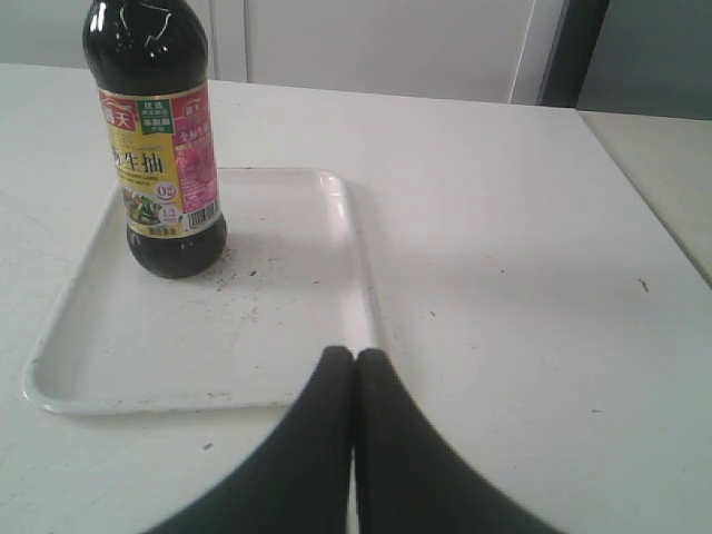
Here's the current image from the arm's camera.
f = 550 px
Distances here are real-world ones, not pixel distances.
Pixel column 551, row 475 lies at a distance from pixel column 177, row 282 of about 26.1 cm.
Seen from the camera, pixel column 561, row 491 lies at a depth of 27.6 cm.
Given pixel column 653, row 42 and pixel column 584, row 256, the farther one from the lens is pixel column 653, row 42.
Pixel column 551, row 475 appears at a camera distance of 28.2 cm.
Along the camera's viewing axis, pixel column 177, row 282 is 38.1 cm out.
